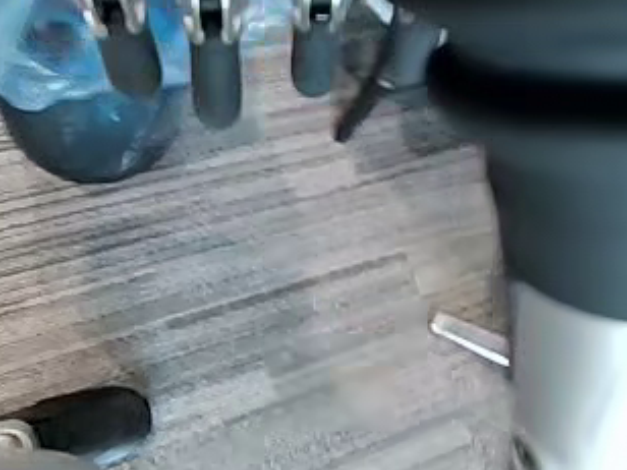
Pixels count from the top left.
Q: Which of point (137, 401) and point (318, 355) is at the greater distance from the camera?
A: point (318, 355)
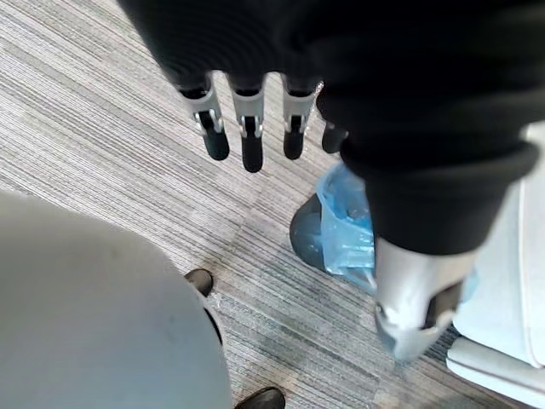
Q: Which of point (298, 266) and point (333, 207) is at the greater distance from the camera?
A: point (298, 266)
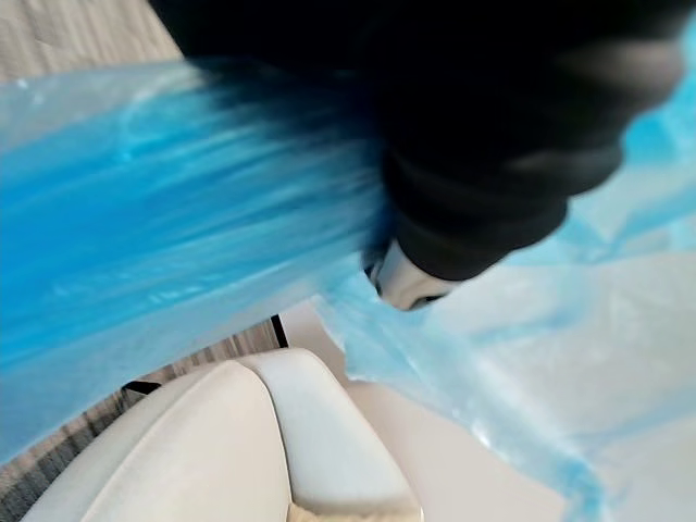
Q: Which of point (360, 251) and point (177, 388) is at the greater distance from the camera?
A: point (177, 388)
